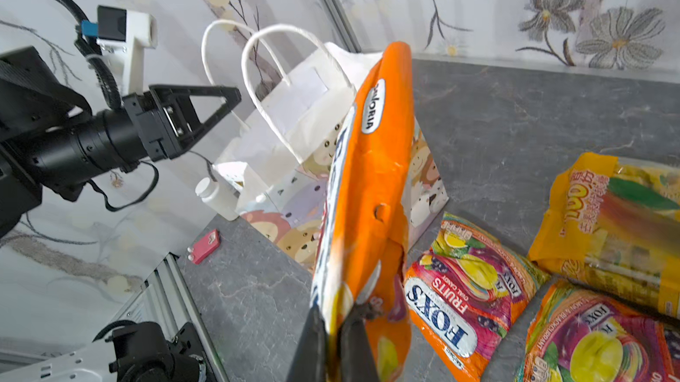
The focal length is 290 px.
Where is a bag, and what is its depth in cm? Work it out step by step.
Location: (638, 234)
Endpoints: (630, 300), (677, 167)
Size in pixels = √((677 - 630)² + (300 - 167)²) = 141 px
Physical size ≈ 13.7 cm
Distance from the camera = focal length × physical size / size in pixels = 290 × 13.7 / 141 = 28.2 cm
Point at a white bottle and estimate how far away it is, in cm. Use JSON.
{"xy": [216, 192], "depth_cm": 63.5}
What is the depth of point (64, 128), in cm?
29.0
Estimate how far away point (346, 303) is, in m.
0.081
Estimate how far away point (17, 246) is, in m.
0.545
